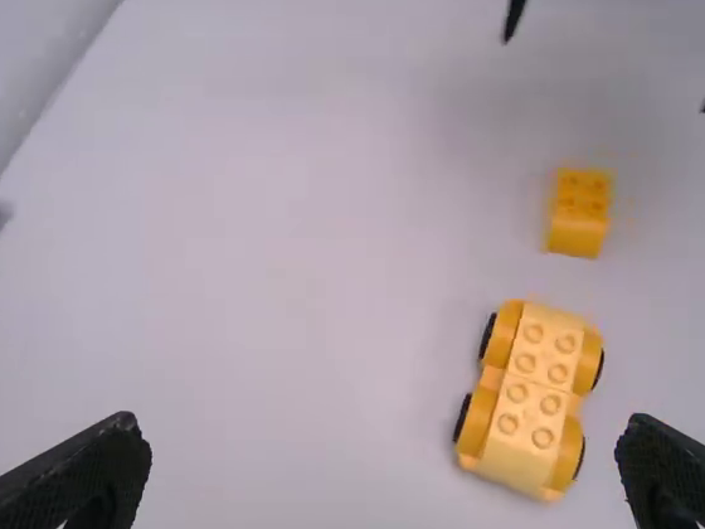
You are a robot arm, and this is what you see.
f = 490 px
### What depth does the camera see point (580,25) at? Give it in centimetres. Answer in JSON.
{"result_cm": 38.3}

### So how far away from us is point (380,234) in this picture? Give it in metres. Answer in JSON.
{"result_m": 0.324}

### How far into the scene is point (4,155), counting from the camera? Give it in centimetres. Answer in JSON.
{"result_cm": 41.5}

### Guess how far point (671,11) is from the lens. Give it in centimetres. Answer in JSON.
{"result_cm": 37.8}

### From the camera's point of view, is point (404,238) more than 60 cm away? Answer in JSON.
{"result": false}

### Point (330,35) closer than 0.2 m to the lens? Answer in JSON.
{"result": false}

